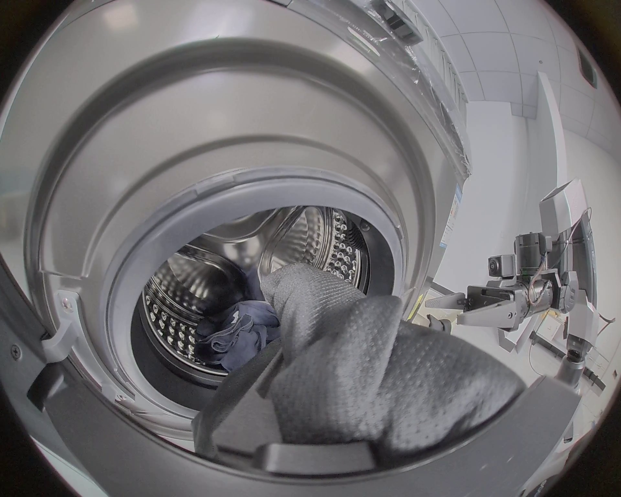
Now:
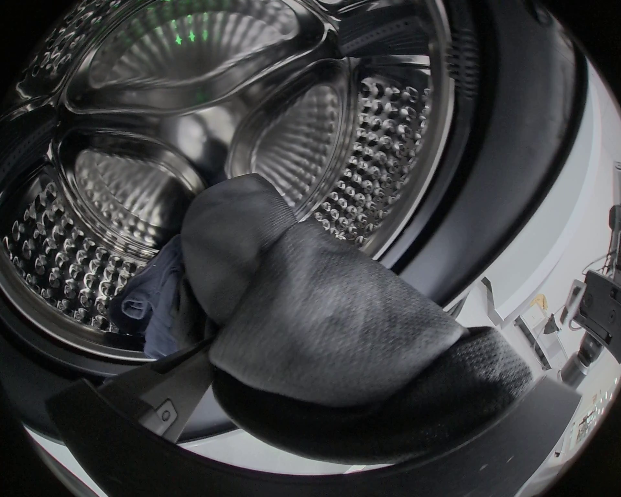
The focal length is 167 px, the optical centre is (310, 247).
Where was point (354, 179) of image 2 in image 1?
[336, 265]
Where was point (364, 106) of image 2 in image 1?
[336, 218]
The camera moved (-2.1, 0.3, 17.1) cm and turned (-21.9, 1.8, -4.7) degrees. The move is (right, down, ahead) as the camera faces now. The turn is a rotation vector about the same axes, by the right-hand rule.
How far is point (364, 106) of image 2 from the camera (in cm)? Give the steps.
In image 1: (336, 218)
Lens distortion: too large to triangulate
Estimated depth: about 22.9 cm
